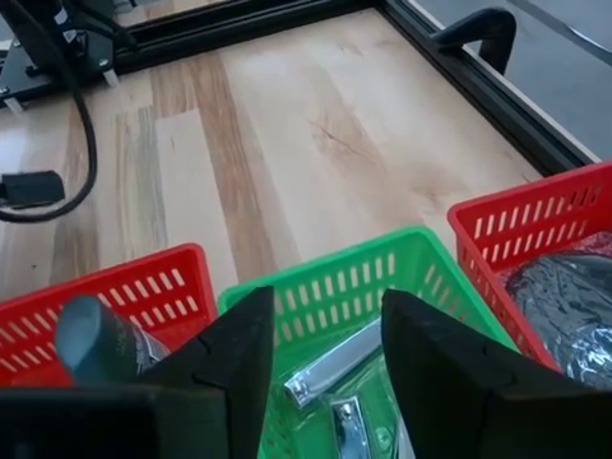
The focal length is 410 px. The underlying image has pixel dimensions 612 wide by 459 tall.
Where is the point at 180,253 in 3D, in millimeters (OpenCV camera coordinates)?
(-67, 13, 218)

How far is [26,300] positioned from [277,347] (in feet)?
0.445

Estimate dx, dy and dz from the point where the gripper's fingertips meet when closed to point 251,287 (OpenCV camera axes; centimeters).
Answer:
(-3.2, 0.9, 9.0)

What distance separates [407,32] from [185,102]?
0.239 metres

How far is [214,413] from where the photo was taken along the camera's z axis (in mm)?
53

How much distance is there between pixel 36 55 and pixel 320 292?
0.412 meters

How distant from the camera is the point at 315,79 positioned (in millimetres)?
405

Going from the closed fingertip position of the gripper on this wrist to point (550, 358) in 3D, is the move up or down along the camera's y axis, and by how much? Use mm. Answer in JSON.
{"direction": "down", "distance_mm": 32}

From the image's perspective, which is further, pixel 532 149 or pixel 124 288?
pixel 532 149

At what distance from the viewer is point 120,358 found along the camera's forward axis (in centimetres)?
13.7

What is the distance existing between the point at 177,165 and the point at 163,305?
15.1cm

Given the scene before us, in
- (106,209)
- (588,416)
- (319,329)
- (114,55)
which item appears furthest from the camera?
(114,55)

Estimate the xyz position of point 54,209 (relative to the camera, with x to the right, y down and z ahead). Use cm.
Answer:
(-20.8, -1.6, 32.9)

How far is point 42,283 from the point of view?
11.20 inches

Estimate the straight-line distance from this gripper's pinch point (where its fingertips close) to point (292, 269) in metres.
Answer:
0.096

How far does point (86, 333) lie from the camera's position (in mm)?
130

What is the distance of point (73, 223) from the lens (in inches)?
12.52

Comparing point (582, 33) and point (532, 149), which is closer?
point (532, 149)

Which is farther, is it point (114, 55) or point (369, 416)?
point (114, 55)

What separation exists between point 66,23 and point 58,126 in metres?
0.119

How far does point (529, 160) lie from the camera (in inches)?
12.11

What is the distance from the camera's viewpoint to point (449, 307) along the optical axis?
20.4 centimetres

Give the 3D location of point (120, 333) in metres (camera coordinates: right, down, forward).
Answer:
(-0.064, 0.036, 0.139)

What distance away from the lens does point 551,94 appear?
5.570 ft

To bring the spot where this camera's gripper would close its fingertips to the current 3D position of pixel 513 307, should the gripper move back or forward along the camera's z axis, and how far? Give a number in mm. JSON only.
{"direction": "forward", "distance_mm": 71}

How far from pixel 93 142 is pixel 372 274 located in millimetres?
300

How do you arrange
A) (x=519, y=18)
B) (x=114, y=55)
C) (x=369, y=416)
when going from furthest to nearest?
(x=519, y=18), (x=114, y=55), (x=369, y=416)
